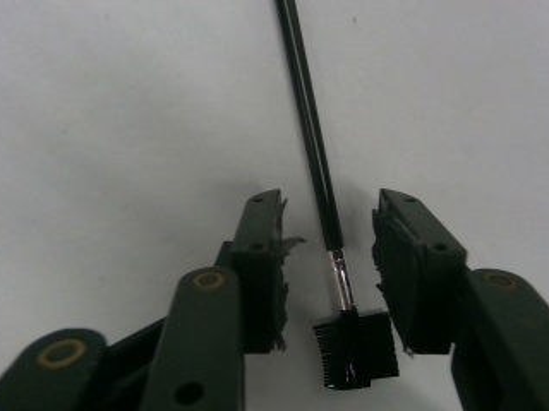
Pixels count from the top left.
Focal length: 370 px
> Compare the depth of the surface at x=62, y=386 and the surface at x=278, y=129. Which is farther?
The surface at x=278, y=129
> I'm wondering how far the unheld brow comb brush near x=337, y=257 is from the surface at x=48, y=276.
10 cm
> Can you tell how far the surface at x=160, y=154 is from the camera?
12 cm
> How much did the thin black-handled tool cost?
Can't tell from the photo
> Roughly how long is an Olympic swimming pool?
An Olympic swimming pool is 50 metres long.
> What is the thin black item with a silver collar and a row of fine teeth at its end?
A brow comb brush
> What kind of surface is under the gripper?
It is a plain, pale, whitish-grey surface.
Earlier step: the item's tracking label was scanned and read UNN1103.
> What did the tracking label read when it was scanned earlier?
The tracking label read UNN1103.
